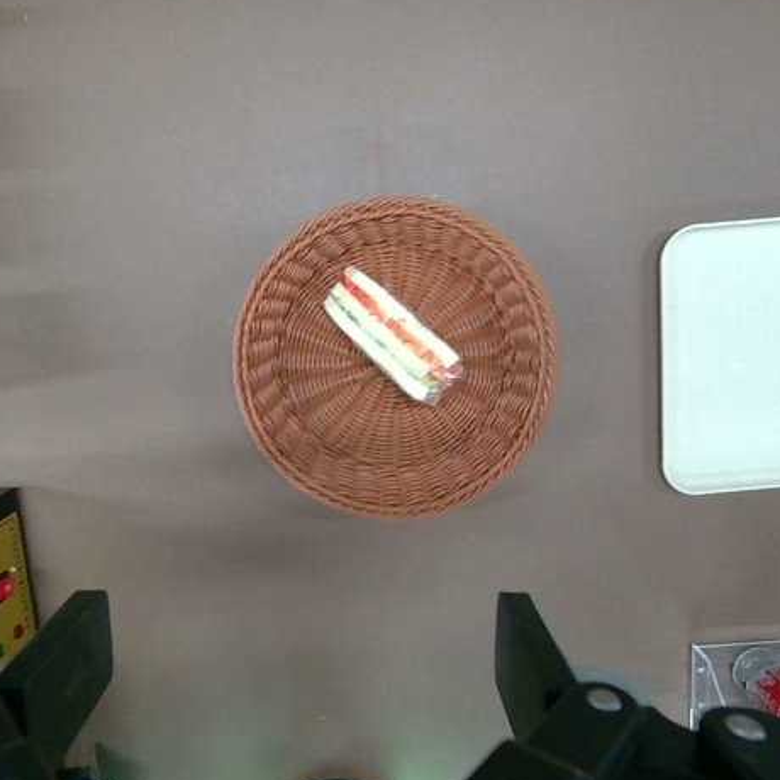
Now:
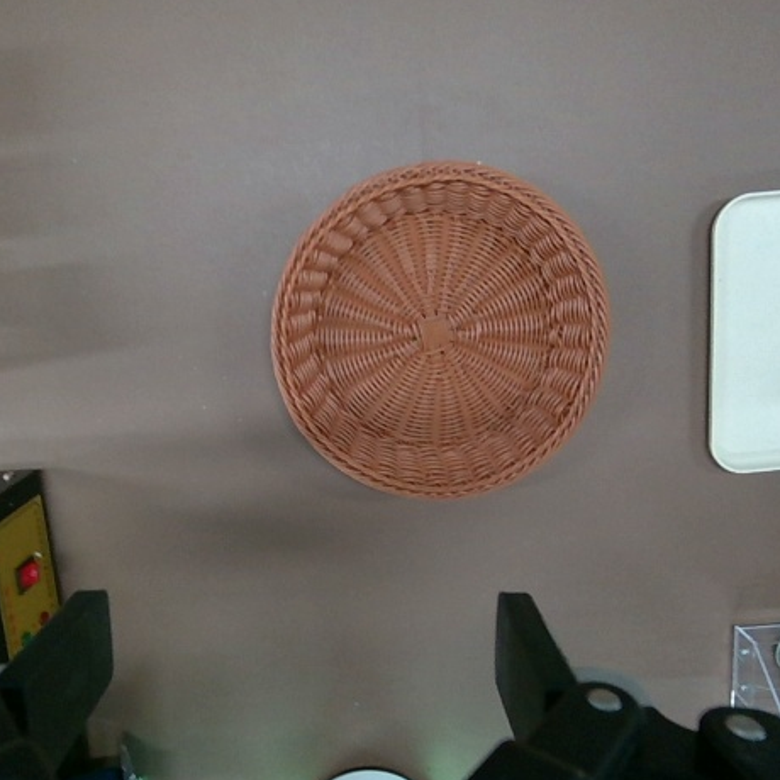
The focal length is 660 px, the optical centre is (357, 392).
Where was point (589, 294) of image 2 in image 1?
[537, 322]
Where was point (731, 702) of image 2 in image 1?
[691, 720]
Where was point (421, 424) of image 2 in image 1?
[380, 446]
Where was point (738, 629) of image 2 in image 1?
[695, 648]
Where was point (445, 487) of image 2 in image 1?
[401, 507]
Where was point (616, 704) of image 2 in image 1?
on the gripper
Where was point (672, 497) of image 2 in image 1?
[628, 518]
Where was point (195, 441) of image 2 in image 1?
[165, 461]
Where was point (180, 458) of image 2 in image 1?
[151, 477]
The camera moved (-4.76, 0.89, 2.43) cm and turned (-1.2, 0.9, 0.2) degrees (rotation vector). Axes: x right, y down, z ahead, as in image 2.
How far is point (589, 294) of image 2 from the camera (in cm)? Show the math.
Match in image 1: (537, 322)
Lens distortion: small
Without the rotation = (537, 322) rotated by (1.2, -0.9, -0.2) degrees = (526, 308)
Shift in x = 526 - 589 = -63 px
Pixels from centre = 526 - 357 = 169 px
Depth = (focal length * move right - pixels from centre * move ahead) / shift = (660 * (-4.76) - 169 * 2.43) / (-63) = (-3141.6 - 410.67) / (-63) = -3552.27 / (-63) = 56.4 cm
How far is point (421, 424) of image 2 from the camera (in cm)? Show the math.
Match in image 1: (380, 446)
Lens distortion: small
Without the rotation = (380, 446) rotated by (1.2, -0.9, -0.2) degrees = (370, 432)
Shift in x = 370 - 421 = -51 px
Pixels from centre = 370 - 357 = 13 px
Depth = (focal length * move right - pixels from centre * move ahead) / shift = (660 * (-4.76) - 13 * 2.43) / (-51) = (-3141.6 - 31.59) / (-51) = -3173.19 / (-51) = 62.2 cm
